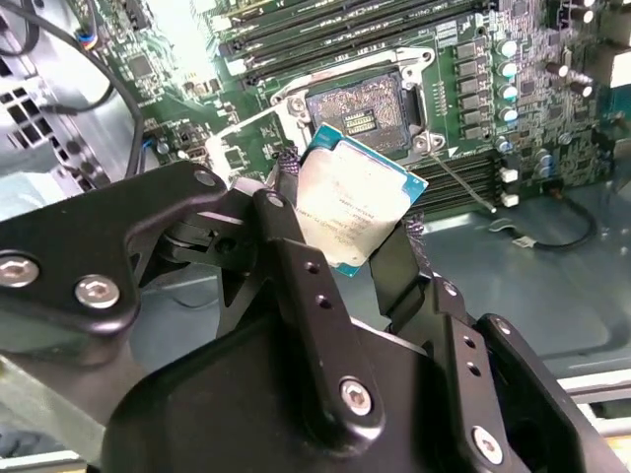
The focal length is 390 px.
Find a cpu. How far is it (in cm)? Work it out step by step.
Position in the image: (355, 202)
Edge pixels: (298, 176), (391, 231)
Span in pixels = sqrt((391 - 298)^2 + (231 - 176)^2) = 108 px
True span ≈ 4.2 cm
Distance from the camera = focal length * true span / span in pixels = 390 * 4.2 / 108 = 15.2 cm
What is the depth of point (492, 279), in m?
0.242
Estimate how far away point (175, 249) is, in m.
0.100
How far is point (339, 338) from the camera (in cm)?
7.1
